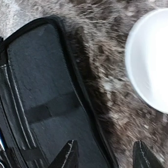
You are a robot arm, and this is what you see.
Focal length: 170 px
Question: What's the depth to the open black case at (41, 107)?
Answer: 18.7 cm

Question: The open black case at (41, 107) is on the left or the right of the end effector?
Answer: Left

